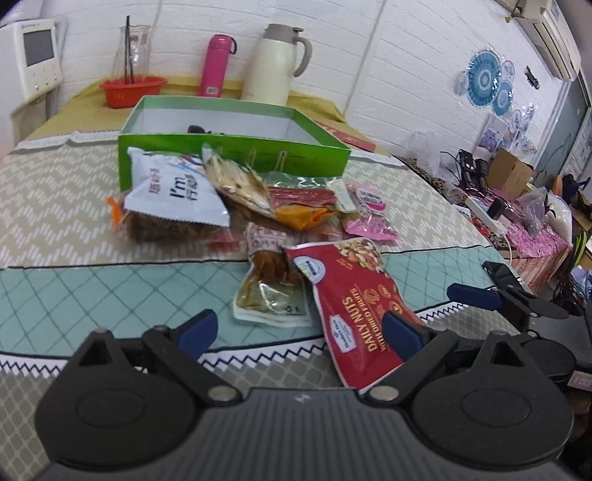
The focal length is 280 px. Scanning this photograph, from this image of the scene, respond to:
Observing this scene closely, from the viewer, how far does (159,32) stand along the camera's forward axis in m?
0.497

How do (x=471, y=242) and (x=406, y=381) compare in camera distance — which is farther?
(x=471, y=242)

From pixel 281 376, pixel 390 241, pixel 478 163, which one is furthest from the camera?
pixel 478 163

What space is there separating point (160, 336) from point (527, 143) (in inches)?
86.04

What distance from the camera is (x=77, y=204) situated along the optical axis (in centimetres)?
21.8

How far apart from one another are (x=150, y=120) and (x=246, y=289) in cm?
36.8

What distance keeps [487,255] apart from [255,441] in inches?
18.68

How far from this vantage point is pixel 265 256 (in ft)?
0.702

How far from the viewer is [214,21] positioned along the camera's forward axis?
54.0 cm

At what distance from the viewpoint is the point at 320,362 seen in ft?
0.593

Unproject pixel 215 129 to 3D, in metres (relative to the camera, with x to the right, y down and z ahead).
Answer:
(-0.157, -0.206, 0.437)

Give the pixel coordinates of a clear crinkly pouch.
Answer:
[272, 292]

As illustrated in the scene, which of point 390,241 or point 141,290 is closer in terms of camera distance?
point 141,290

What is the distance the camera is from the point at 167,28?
50.0 cm

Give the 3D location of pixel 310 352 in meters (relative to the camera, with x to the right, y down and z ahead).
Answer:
(0.004, 0.074, 0.185)

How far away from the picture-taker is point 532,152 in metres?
1.451

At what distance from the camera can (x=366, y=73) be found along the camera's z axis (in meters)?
0.798

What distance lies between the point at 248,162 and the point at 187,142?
73mm
